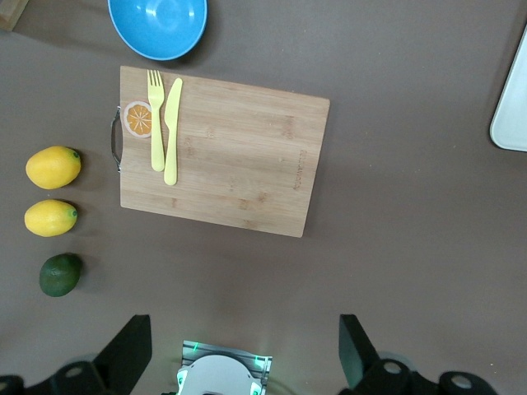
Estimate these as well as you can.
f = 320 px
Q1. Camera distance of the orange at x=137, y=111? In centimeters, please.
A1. 50.7

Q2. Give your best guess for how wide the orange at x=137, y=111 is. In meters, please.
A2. 0.046

